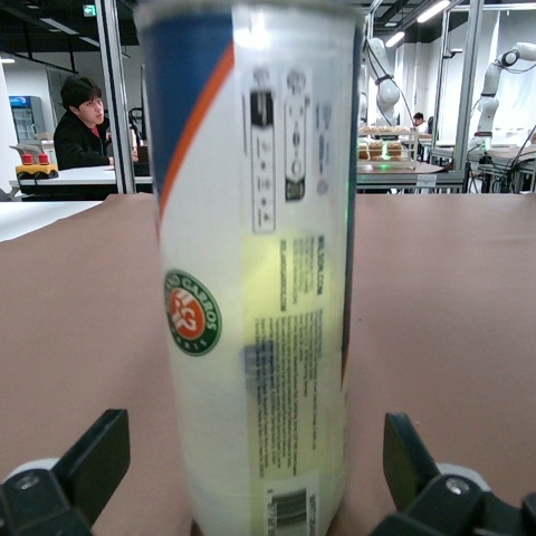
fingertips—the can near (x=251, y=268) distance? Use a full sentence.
The separation between the fingertips and the can near (x=251, y=268) measures 2.8in.
